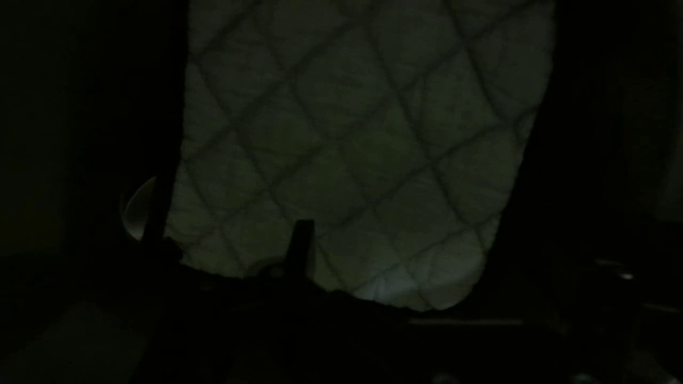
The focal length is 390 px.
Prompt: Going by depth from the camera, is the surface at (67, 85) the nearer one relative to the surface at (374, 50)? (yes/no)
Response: yes

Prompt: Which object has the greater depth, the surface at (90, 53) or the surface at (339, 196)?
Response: surface at (339, 196)

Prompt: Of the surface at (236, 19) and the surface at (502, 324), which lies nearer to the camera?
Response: surface at (502, 324)

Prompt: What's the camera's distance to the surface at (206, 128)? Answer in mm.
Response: 210

